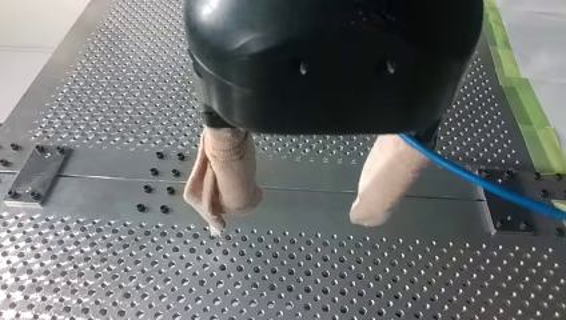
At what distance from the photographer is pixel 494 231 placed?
0.491m

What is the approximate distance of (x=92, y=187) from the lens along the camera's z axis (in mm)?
544

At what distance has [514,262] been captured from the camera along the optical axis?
1.560 ft

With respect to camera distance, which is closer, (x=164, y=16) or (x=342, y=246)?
(x=342, y=246)

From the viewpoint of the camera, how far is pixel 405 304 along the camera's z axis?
445mm

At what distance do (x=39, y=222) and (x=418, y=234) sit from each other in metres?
0.471

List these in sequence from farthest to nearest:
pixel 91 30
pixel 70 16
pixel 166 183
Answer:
pixel 70 16 → pixel 91 30 → pixel 166 183

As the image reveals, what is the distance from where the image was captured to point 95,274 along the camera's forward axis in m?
0.467

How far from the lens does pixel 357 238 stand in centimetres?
49.3

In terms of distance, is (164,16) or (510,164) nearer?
(510,164)

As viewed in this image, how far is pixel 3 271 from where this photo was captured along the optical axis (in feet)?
1.534

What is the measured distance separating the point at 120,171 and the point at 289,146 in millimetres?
238

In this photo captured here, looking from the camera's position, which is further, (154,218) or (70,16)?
(70,16)

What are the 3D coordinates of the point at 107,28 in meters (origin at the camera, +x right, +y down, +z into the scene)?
(-0.346, -0.277, 0.783)

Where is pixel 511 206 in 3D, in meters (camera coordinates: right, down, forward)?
(0.280, 0.042, 0.509)

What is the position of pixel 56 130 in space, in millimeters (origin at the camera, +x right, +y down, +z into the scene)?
(-346, -64, 610)

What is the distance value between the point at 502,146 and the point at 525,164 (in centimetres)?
4.3

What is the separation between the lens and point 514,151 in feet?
1.962

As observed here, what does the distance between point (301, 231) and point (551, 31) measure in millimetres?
690

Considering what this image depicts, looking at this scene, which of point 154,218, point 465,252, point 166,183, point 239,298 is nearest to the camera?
point 239,298

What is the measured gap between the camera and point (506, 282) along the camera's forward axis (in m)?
0.461

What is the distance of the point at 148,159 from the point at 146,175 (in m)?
0.029

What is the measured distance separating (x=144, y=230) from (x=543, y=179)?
53.2cm
